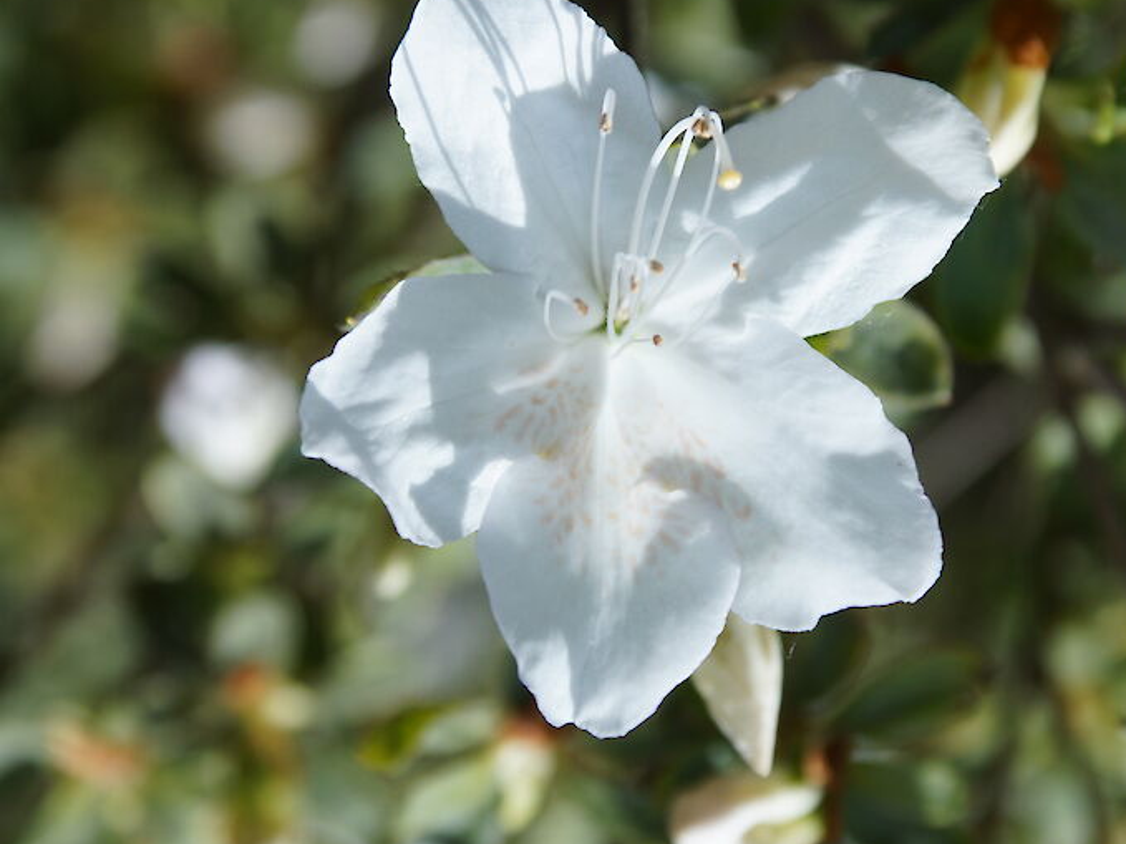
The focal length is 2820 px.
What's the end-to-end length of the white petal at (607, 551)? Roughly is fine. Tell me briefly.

3 cm.

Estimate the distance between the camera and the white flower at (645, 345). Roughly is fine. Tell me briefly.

Somewhere near 22 cm.

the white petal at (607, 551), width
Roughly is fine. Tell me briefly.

Probably around 2 cm.

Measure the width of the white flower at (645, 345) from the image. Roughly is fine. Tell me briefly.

About 5 cm across.

